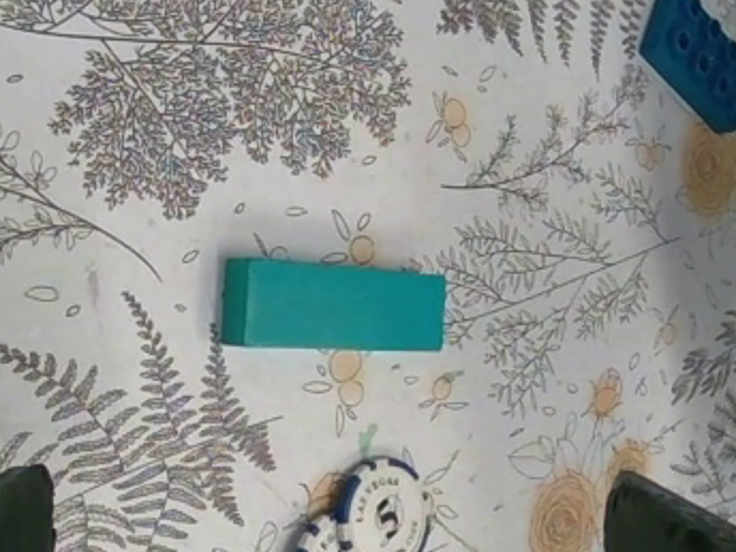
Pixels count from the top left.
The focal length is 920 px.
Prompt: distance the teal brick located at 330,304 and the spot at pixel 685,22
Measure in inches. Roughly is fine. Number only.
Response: 8

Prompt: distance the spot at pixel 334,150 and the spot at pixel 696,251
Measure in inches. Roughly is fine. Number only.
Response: 8

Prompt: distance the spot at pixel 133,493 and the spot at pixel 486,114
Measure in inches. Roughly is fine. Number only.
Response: 7

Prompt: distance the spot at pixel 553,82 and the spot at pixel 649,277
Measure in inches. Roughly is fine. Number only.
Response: 4

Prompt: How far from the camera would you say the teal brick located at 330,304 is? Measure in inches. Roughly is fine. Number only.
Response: 11

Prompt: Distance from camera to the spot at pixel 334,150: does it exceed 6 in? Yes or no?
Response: yes

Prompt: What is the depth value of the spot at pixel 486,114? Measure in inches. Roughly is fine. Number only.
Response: 13

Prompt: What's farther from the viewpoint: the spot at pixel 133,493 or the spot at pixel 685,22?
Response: spot at pixel 685,22

